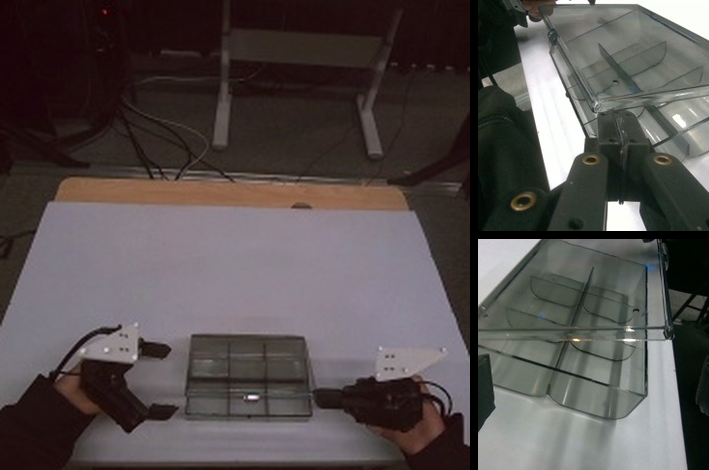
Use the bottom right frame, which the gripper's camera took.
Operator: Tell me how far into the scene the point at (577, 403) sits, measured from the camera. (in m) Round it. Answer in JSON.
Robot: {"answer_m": 0.15}
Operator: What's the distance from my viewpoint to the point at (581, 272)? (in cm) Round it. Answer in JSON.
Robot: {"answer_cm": 27}
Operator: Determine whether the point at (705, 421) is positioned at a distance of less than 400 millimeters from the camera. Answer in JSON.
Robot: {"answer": true}
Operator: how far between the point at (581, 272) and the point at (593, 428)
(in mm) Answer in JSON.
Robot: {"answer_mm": 196}
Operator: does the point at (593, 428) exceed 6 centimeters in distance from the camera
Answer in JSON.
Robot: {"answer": true}
